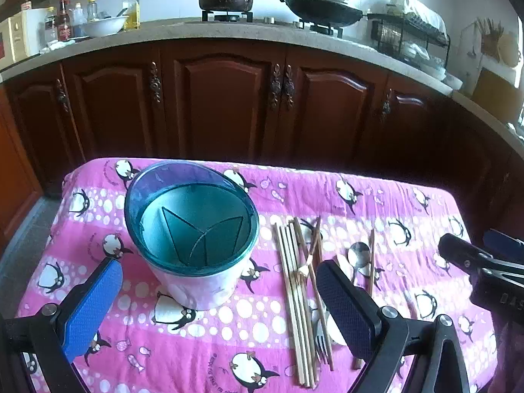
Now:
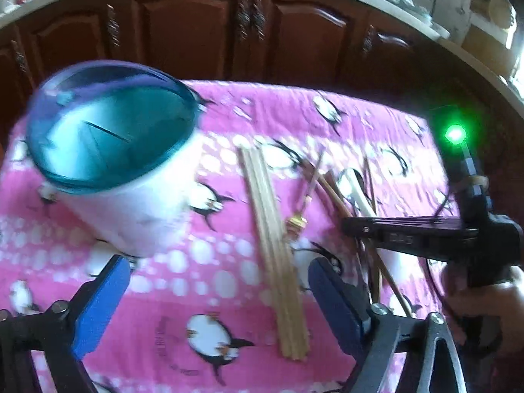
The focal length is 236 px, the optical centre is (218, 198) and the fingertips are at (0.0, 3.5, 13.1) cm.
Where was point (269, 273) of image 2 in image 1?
[292, 324]
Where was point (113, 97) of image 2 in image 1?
[186, 190]
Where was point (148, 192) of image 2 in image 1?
[223, 275]
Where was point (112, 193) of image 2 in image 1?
[201, 276]
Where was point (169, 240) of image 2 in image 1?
[222, 300]
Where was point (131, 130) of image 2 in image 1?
[197, 217]
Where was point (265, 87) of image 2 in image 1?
[296, 171]
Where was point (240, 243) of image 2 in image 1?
[272, 303]
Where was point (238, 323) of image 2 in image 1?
[268, 359]
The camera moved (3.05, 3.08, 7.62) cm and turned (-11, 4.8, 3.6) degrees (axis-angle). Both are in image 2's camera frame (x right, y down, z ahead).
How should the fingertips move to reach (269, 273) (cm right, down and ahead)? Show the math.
In image 1: (292, 324)
Lens distortion: too large to triangulate
Estimated depth ~ 19.9 cm
Right of the camera ~ 4.5 cm
Down from the camera ~ 6.7 cm
From the fingertips = (right, down, depth) - fingertips = (4.5, 6.7, 19.9) - (0.0, 3.5, 13.1) = (4.5, 3.2, 6.8) cm
Between the fingers? no
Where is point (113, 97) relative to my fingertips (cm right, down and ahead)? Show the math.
In image 1: (186, 190)
Lens distortion: too large to triangulate
Estimated depth ~ 17.3 cm
Right of the camera ~ -8.9 cm
Down from the camera ~ -8.6 cm
From the fingertips = (right, down, depth) - fingertips = (-8.9, -8.6, 17.3) - (0.0, 3.5, 13.1) = (-8.9, -12.1, 4.2) cm
Between the fingers? no
